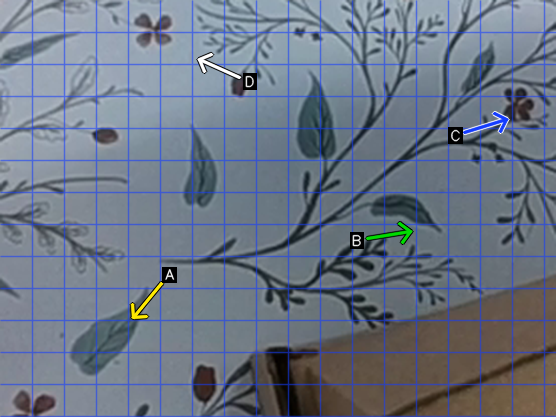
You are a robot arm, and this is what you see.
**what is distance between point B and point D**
The distance is about 9.6 centimeters.

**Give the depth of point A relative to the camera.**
I'd say 20.8 centimeters.

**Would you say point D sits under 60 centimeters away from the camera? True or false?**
true

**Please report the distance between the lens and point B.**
Point B sits about 23.9 centimeters away.

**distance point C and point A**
Estimated: 16.1 centimeters.

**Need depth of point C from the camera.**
Somewhere near 26.0 centimeters.

